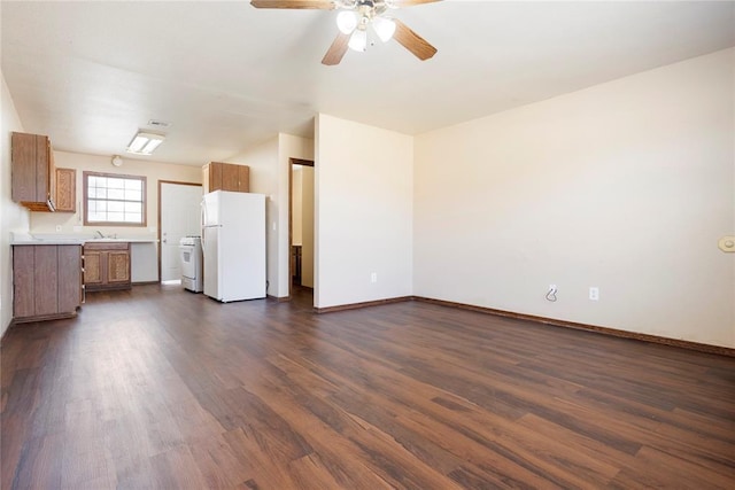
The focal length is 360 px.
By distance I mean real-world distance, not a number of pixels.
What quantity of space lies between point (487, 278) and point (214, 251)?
12.6 ft

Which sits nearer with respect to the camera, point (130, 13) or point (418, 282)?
point (130, 13)

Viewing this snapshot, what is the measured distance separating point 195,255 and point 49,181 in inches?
84.8

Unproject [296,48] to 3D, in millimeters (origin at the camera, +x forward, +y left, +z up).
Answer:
(2842, 563, 1564)

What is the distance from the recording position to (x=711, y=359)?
2.75 m

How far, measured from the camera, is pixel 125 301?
17.0ft

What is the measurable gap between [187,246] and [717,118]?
6904 mm

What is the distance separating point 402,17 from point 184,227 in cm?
649

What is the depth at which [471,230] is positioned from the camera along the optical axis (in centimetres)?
462

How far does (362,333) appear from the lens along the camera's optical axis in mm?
3516

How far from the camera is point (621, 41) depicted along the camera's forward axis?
8.95 feet

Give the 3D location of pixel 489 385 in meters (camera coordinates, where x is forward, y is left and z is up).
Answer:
(2.27, -0.78, -0.89)

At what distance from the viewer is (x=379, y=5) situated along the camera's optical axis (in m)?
2.06

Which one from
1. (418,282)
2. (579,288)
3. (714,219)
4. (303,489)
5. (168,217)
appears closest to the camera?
(303,489)

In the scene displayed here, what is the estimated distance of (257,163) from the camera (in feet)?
19.4

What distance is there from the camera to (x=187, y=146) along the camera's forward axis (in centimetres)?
586

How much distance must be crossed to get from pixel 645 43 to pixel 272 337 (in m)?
3.92

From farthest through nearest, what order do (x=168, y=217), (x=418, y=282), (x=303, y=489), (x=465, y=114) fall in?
1. (x=168, y=217)
2. (x=418, y=282)
3. (x=465, y=114)
4. (x=303, y=489)

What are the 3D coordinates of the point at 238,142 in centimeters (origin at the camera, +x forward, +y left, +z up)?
(573, 208, 164)

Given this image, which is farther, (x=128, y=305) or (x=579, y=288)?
(x=128, y=305)

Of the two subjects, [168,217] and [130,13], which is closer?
[130,13]

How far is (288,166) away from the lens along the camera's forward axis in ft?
17.5

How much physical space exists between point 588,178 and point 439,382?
2.67 metres
